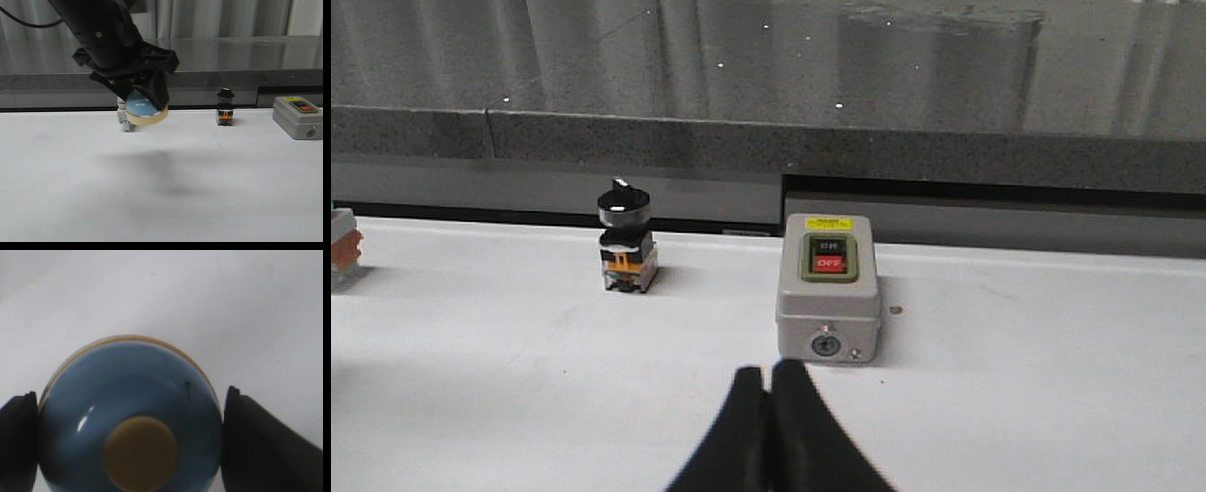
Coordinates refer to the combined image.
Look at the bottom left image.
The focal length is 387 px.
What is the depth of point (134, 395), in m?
0.103
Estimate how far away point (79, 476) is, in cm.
10.3
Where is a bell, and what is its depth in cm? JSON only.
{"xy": [131, 440], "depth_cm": 9.9}
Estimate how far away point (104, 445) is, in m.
0.101
